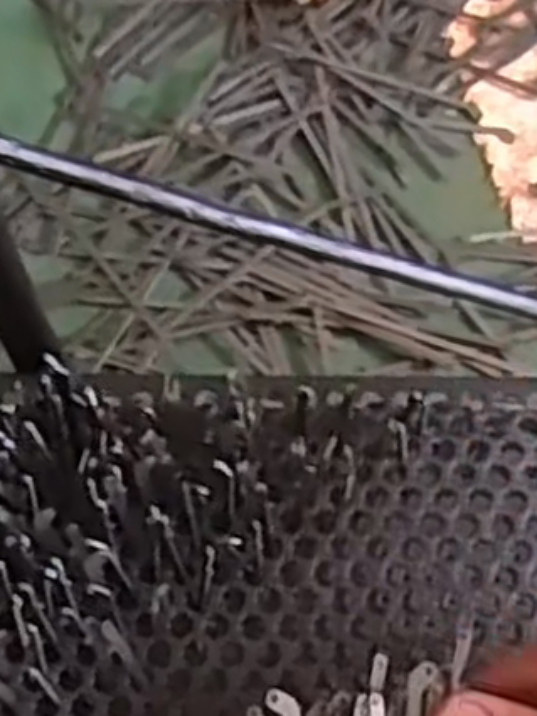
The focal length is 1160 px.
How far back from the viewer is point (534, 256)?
53.2 cm

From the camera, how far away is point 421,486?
1.304 ft

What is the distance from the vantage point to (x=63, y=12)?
599mm

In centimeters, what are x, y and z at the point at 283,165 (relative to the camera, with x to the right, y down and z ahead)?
(0.7, -9.3, 55.8)

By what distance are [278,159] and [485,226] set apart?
0.340 ft

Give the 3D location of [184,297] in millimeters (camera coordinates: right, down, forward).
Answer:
(-38, -28, 526)

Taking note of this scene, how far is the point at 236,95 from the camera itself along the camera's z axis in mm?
568

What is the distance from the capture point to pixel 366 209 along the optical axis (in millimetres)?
543

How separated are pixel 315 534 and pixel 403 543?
1.15 inches

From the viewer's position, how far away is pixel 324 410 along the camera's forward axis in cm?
40.4

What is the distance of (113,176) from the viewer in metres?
0.31

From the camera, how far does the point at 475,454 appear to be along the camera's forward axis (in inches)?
15.86

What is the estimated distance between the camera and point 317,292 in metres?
0.52

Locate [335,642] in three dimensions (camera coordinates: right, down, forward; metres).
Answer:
(0.022, 0.092, 0.382)
